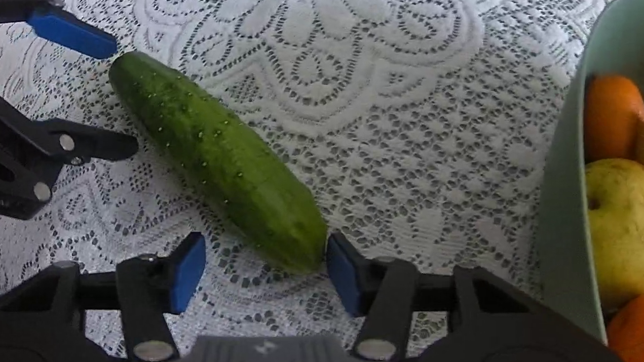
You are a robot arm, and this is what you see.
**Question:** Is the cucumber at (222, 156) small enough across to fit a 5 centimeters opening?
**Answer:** Yes

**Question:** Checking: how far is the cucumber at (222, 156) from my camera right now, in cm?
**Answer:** It's 14.2 centimeters away.

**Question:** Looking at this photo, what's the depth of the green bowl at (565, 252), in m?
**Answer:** I'd say 0.088 meters.

